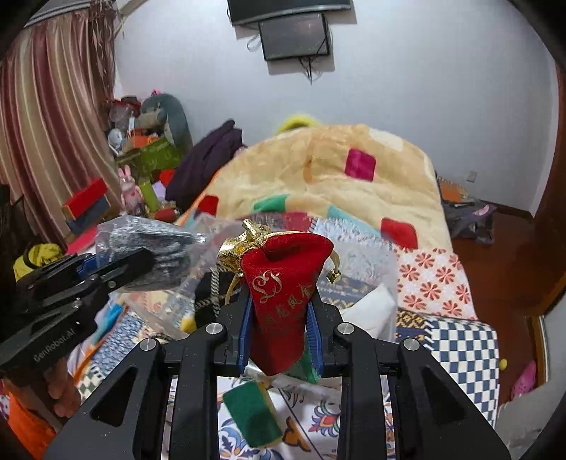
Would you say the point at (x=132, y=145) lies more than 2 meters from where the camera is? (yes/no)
No
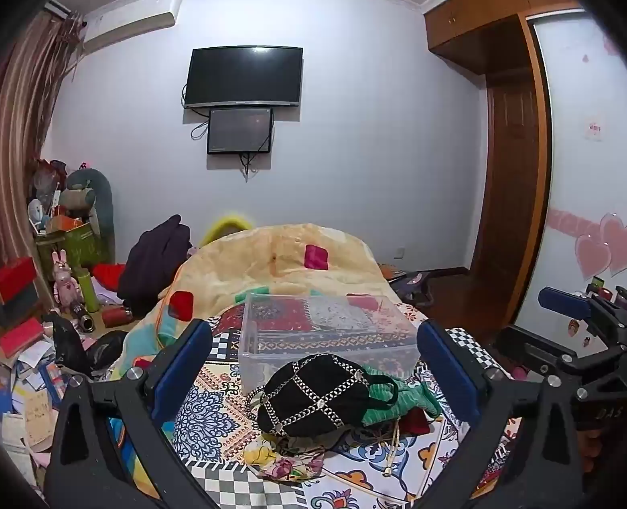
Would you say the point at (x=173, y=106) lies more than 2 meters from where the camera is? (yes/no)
No
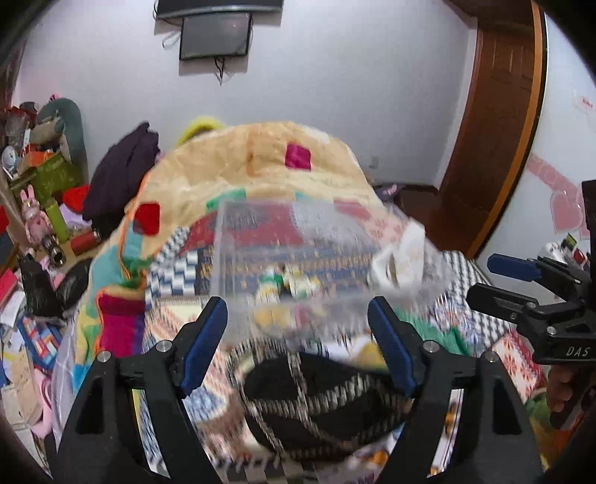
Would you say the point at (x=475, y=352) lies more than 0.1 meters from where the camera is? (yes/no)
Yes
